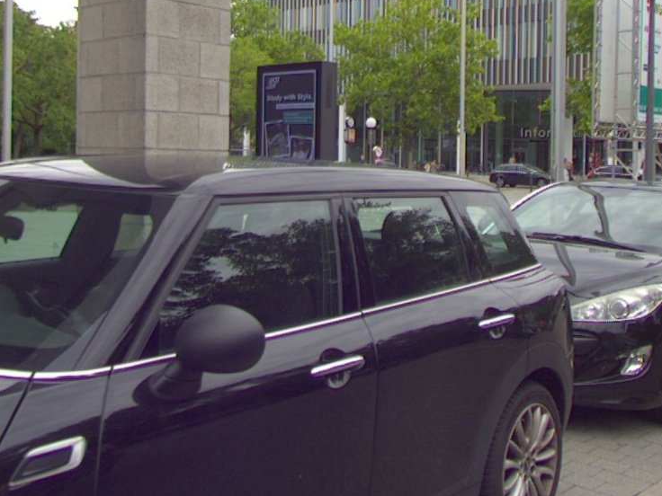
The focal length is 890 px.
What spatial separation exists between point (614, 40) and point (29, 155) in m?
14.4

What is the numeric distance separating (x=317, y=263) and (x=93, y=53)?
195 cm

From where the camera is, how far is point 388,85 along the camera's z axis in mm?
42437

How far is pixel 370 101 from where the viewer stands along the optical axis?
45.5 metres

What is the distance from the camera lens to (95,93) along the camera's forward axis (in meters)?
5.00

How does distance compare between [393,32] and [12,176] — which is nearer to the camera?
[12,176]

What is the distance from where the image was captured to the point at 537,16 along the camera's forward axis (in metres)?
79.0

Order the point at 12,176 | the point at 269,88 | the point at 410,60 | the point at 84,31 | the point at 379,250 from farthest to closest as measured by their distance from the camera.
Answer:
the point at 410,60, the point at 269,88, the point at 84,31, the point at 379,250, the point at 12,176

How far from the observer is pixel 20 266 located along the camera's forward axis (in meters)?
3.44

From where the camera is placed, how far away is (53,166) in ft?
8.97

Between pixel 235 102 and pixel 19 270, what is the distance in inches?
80.1

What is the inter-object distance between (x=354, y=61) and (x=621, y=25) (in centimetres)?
2832

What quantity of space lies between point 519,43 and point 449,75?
1560 inches

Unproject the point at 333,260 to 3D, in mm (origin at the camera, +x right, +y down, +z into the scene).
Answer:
(1, 50, 4062)

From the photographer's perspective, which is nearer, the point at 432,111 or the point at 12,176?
the point at 12,176

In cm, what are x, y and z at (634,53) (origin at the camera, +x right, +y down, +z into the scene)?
(535, -337, 1637)

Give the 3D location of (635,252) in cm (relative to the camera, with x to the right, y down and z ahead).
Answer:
(180, 2, 563)

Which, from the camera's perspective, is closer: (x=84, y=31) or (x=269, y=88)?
(x=84, y=31)

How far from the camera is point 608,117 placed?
15.9 meters

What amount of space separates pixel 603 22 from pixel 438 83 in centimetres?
2763

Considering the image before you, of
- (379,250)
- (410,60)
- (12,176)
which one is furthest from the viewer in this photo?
(410,60)

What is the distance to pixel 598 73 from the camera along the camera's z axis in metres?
15.4

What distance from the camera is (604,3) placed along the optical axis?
15.4 metres
